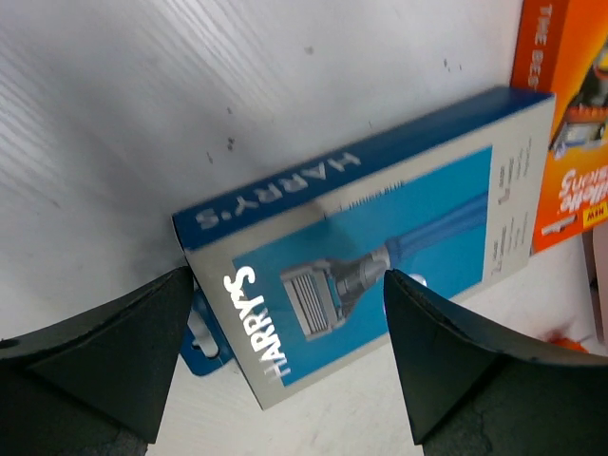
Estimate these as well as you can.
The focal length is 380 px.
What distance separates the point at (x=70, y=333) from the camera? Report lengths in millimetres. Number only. 82
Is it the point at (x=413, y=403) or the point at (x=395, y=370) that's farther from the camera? point at (x=395, y=370)
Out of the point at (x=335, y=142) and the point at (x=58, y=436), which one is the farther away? point at (x=335, y=142)
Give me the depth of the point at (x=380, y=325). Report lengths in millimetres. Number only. 202
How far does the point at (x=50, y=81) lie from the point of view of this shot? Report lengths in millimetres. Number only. 125
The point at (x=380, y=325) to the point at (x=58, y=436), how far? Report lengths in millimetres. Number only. 160
